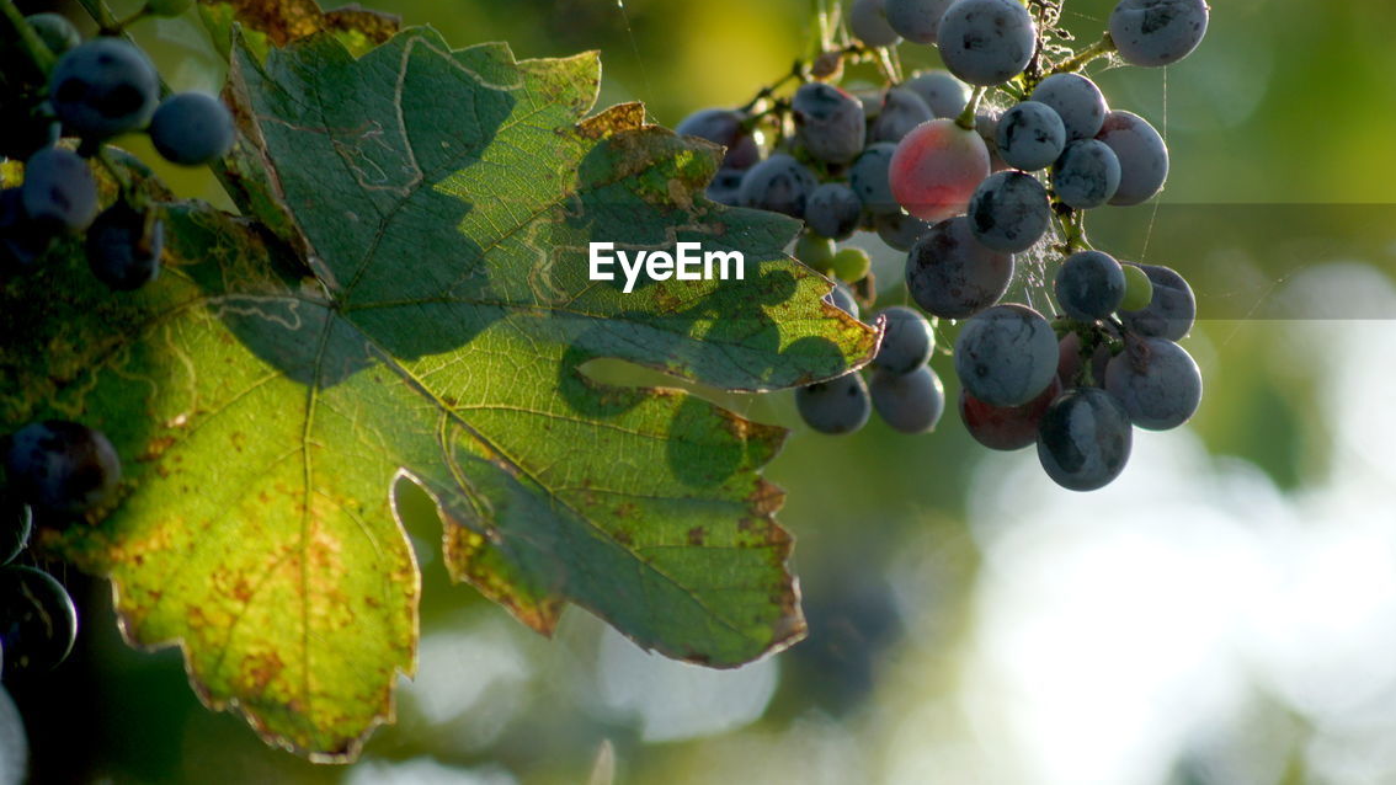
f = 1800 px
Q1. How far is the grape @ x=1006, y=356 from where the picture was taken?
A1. 24.9 centimeters

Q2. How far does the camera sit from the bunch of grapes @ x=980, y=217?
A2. 24.7 centimeters

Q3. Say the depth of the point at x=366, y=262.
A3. 25.2 centimeters

